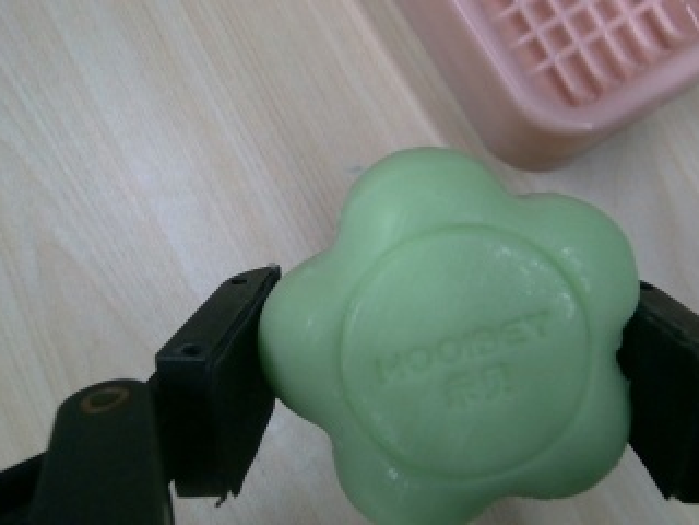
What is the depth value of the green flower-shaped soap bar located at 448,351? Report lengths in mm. 68mm
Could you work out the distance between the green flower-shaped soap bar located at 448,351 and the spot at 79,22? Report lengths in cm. 17.2cm
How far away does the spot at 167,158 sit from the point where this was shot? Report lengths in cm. 16.2cm
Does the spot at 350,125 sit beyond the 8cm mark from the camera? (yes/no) yes
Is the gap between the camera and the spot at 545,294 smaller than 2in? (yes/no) no
